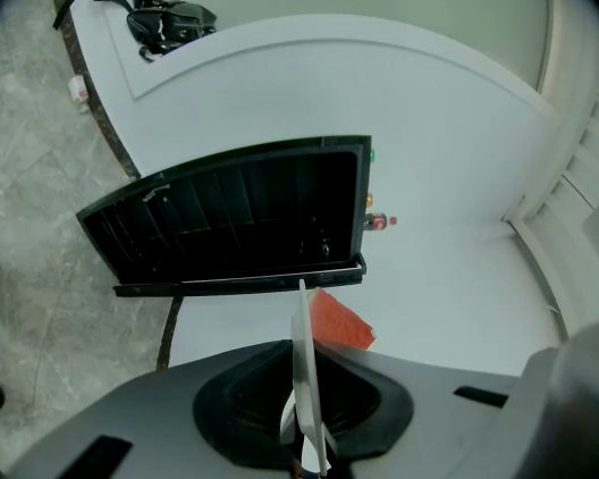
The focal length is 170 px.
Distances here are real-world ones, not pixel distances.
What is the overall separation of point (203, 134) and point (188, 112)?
0.350 feet

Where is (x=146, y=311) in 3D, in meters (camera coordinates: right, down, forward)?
(-0.862, 0.389, 0.725)

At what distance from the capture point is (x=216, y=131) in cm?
58.7

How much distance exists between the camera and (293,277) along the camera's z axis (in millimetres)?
523

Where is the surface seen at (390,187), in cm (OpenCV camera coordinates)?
(44.7, -26.0, 77.6)

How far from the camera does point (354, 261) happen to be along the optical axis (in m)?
0.54

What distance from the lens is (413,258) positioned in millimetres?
890

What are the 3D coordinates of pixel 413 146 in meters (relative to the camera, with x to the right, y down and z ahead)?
(0.503, -0.421, 0.641)

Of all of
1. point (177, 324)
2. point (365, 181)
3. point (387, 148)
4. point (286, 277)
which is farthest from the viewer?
point (177, 324)

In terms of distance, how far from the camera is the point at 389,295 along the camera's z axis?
2.564ft

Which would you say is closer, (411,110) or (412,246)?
(411,110)

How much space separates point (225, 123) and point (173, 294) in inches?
26.76

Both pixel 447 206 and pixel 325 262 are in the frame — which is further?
pixel 447 206

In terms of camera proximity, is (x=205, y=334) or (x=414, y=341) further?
(x=205, y=334)

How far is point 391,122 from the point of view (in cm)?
58.1

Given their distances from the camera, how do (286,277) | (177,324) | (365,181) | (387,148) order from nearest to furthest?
(365,181) → (286,277) → (387,148) → (177,324)

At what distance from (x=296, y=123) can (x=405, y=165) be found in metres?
0.52

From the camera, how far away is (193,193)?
0.67m

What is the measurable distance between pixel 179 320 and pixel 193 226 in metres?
0.58

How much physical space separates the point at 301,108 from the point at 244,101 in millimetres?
210

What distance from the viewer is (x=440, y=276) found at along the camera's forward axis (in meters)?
0.79

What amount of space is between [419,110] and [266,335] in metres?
1.22

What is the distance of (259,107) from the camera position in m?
0.55
